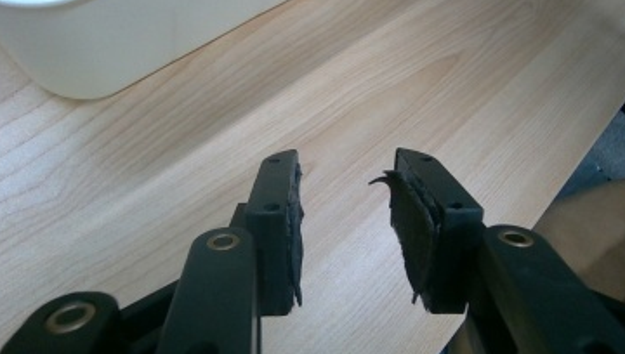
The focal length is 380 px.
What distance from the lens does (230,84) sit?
0.206 m

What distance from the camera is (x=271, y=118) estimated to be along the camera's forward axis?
0.208 m

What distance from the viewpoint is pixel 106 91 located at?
0.176 metres

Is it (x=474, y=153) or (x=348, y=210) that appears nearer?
(x=348, y=210)

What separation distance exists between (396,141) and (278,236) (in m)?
0.165

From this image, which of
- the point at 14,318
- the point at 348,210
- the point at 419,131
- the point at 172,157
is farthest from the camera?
the point at 419,131

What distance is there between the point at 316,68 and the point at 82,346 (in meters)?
0.198

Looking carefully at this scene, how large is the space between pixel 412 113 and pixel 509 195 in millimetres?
87

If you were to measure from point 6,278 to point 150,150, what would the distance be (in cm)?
7.7

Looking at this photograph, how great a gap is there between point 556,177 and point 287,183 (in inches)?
9.95

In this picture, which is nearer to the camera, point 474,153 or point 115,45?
point 115,45

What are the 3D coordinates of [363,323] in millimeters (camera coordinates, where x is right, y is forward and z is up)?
(27, 193, -76)

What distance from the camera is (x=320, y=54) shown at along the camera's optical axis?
0.230m

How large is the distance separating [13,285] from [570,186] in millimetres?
389

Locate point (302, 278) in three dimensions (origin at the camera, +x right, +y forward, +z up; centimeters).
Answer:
(-0.5, 19.0, -5.1)

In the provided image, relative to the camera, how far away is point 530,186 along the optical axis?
25.6 centimetres

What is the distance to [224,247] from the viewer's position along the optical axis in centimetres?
7.4

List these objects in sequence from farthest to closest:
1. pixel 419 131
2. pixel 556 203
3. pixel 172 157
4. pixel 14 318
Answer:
pixel 556 203 → pixel 419 131 → pixel 172 157 → pixel 14 318

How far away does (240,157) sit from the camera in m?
0.197

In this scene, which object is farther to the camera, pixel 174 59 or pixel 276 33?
pixel 276 33

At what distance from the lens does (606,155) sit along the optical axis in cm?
104.9

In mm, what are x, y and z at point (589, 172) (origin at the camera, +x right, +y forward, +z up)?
(253, 336, 4)

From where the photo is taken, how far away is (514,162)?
0.845 ft
